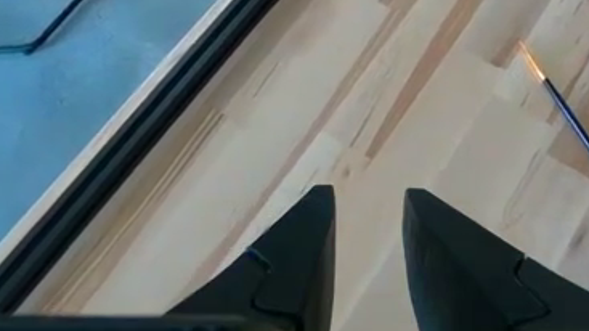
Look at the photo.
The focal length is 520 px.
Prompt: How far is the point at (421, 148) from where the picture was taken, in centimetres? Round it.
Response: 36cm

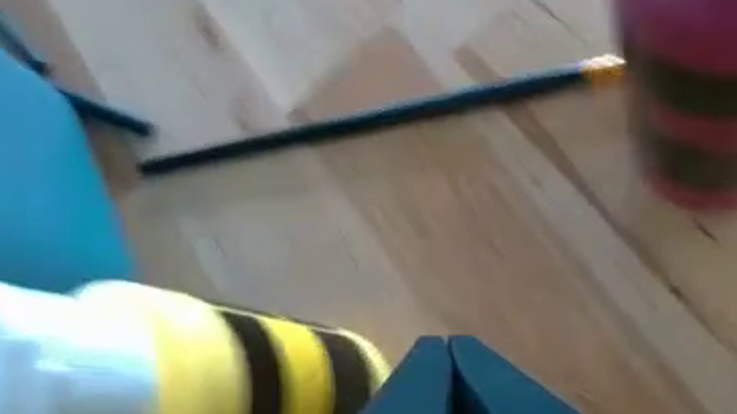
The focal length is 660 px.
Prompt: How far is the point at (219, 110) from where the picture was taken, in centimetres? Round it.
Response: 20cm

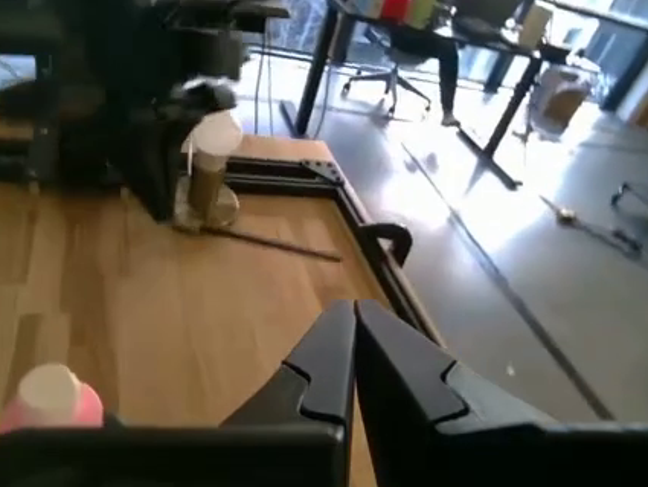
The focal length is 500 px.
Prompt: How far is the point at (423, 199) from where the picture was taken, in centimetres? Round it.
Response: 265cm

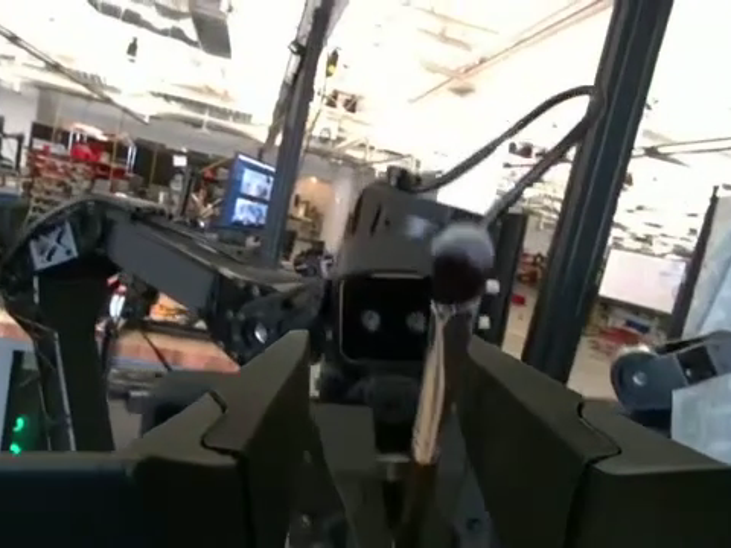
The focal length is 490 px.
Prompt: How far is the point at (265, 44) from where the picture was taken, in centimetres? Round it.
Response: 449cm

